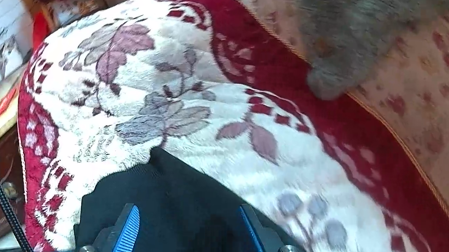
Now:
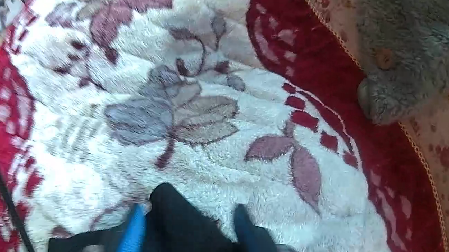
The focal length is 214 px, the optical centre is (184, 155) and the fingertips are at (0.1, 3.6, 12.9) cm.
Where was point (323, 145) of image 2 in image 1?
[277, 122]
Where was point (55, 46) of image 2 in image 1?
[71, 85]
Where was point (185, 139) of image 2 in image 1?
[174, 134]
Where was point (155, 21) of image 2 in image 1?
[144, 60]
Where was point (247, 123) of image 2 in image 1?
[216, 119]
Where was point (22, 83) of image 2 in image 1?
[46, 115]
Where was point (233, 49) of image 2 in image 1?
[204, 72]
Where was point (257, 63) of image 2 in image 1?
[224, 78]
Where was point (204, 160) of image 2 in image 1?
[188, 143]
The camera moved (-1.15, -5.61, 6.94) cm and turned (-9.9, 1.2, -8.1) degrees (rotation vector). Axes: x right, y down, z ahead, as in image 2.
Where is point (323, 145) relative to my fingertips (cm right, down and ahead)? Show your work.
Match in image 1: (277, 122)
Lens distortion: large, but it has little effect on this depth
Corrected for the turn = (277, 122) rotated by (9.9, -1.2, 8.1) degrees = (282, 97)
Disparity in y = 97 - 145 = -48 px
Pixels from centre = 97 - 155 = -58 px
Depth = (focal length * move down - pixels from centre * move ahead) / disparity = (214 * (-5.61) - (-58) * 6.94) / (-48) = (-1200.54 - (-402.52)) / (-48) = -798.02 / (-48) = 16.6 cm
Right of the camera ≈ 12.8 cm
Down from the camera ≈ -0.9 cm
From the fingertips = (right, down, depth) - fingertips = (12.8, -0.9, 16.6) - (0.1, 3.6, 12.9) = (12.7, -4.5, 3.7) cm
Between the fingers? no
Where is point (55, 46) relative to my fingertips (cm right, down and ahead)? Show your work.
Match in image 1: (71, 85)
Lens distortion: too large to triangulate
Estimated depth ≈ 20.5 cm
Right of the camera ≈ -16.1 cm
Down from the camera ≈ -13.7 cm
From the fingertips = (right, down, depth) - fingertips = (-16.1, -13.7, 20.5) - (0.1, 3.6, 12.9) = (-16.2, -17.3, 7.6) cm
Between the fingers? no
